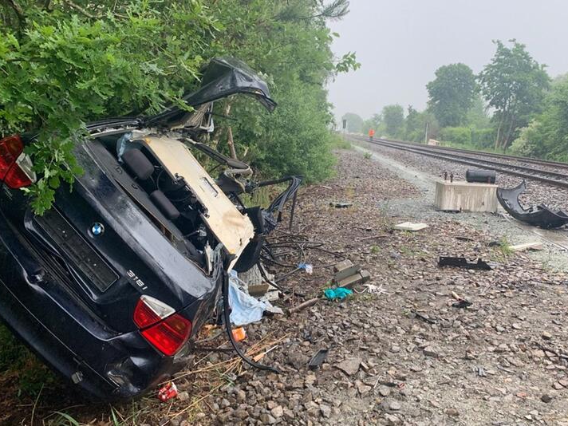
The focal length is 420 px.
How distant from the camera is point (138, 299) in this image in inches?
91.9

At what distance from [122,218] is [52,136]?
668 mm

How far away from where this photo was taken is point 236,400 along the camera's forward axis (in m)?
2.95

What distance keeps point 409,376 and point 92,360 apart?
2.23m

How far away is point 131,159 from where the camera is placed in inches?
135

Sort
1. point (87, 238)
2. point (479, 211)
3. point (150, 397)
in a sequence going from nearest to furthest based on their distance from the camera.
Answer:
1. point (87, 238)
2. point (150, 397)
3. point (479, 211)

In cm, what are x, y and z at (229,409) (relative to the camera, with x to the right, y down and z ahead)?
(-37, 134, 285)

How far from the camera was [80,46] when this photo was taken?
70.0 inches

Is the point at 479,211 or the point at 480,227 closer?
the point at 480,227

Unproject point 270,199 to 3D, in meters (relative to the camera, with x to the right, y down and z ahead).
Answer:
(-0.32, -0.34, 10.18)

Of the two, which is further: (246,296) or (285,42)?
(285,42)

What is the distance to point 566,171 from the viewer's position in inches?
655

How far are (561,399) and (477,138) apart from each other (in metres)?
47.8

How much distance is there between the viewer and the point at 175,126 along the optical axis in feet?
13.4

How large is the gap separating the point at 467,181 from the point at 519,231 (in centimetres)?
218

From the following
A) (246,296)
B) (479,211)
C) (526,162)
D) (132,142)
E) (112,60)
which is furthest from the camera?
(526,162)

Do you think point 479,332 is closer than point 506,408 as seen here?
No

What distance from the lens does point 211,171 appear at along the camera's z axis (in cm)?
663

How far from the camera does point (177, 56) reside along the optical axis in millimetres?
3557

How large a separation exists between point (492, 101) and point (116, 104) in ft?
149

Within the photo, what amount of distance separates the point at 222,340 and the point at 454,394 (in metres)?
1.96

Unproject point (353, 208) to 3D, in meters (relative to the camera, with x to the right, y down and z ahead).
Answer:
(1.61, -0.10, 9.67)

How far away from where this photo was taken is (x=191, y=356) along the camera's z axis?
8.98 feet
